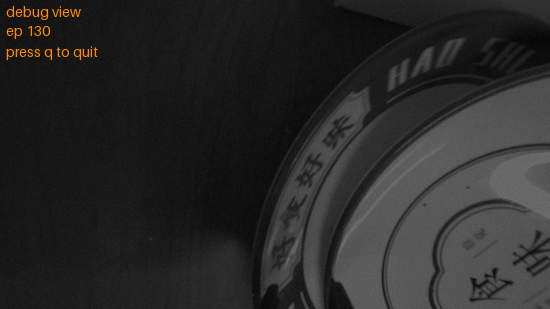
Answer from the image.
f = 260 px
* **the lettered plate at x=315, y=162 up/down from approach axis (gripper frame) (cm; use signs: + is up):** 3.5
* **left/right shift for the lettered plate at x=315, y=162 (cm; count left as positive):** -0.5
